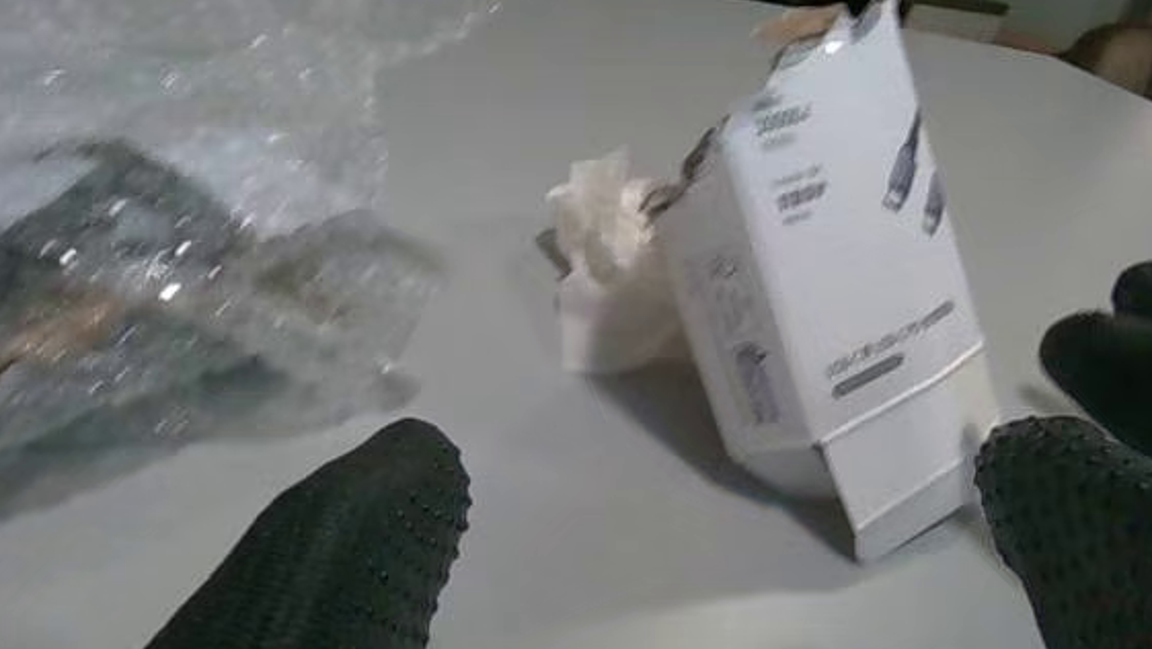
How long would the white carton be if I held it up to a ruler?
1) 16.1 inches
2) 8.0 inches
3) 4.0 inches
3
